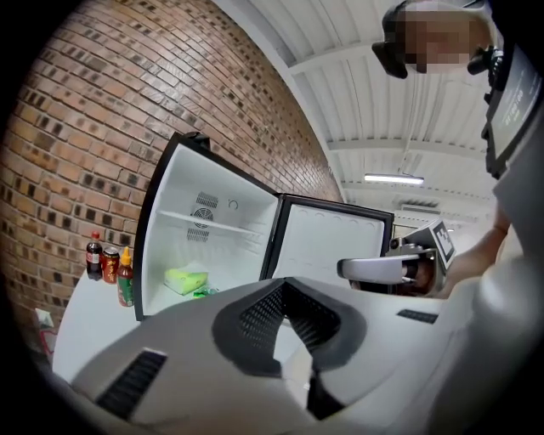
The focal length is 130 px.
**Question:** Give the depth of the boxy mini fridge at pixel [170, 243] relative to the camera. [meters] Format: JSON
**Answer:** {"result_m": 0.364}

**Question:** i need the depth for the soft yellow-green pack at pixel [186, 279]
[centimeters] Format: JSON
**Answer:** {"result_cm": 31.1}

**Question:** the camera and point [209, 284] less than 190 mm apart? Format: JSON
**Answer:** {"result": false}

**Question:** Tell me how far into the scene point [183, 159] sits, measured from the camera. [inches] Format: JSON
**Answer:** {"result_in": 10.1}

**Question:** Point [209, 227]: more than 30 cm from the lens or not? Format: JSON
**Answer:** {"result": true}

